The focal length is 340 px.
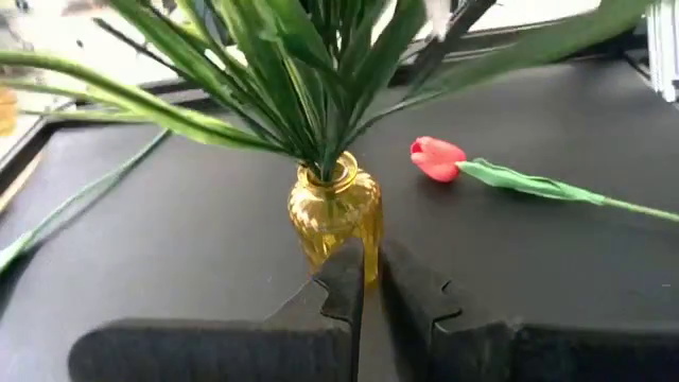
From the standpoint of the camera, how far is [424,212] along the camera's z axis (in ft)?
0.922

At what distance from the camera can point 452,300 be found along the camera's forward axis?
0.066 meters

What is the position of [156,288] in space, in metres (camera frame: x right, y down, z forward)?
(-0.147, 0.075, 0.270)

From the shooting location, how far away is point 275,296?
0.252m

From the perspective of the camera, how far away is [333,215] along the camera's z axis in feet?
0.603

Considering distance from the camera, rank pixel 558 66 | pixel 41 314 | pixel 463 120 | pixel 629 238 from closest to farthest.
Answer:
pixel 629 238
pixel 41 314
pixel 463 120
pixel 558 66

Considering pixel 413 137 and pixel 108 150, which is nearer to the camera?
pixel 413 137

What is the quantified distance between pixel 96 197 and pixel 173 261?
0.140 m

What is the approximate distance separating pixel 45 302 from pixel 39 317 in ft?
0.041

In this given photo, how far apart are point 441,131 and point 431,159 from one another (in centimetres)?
7.7

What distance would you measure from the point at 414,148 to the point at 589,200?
0.137 m

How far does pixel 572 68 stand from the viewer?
1.239 feet

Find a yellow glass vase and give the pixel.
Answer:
(334, 212)

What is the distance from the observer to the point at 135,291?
271 millimetres

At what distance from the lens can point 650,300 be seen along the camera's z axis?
0.214m

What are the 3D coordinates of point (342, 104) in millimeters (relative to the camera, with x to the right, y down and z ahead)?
(0, -34, 132)

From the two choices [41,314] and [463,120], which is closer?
[41,314]

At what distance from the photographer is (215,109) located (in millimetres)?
415
